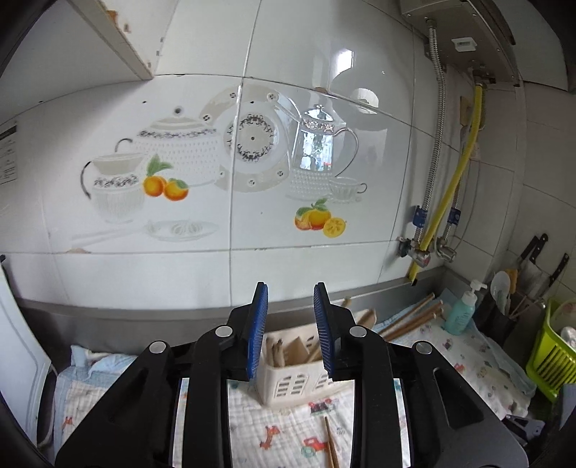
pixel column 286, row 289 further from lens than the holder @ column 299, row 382 yep
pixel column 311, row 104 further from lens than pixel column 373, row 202 nope
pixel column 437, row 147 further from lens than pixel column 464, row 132 nope
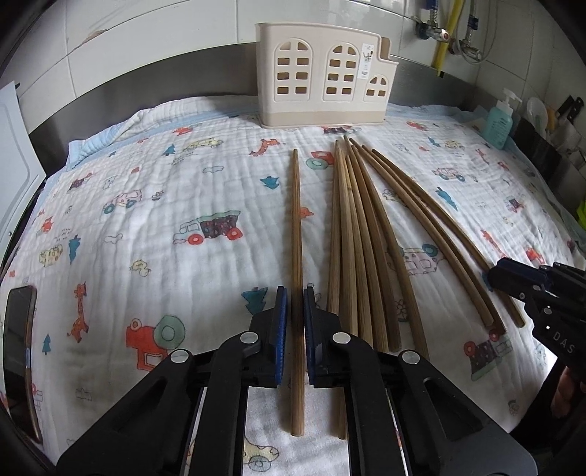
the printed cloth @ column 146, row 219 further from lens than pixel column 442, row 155 nope
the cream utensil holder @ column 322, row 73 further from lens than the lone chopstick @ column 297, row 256 yep
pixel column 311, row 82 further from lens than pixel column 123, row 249 yep
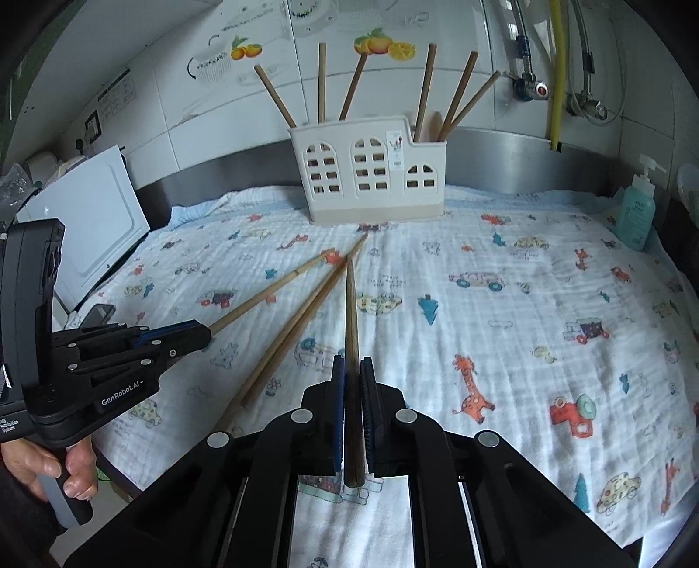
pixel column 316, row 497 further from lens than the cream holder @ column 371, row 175 nope
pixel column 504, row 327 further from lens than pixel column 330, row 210 nope
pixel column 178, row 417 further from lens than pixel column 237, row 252 nope
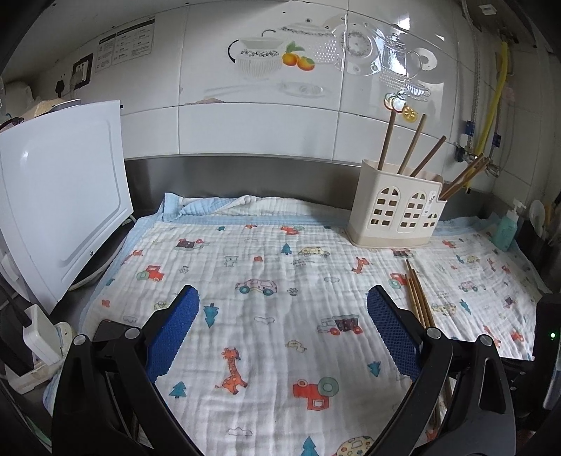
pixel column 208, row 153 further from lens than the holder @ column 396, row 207 yep
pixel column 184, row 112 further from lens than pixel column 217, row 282 yep
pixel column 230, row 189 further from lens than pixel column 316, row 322 yep
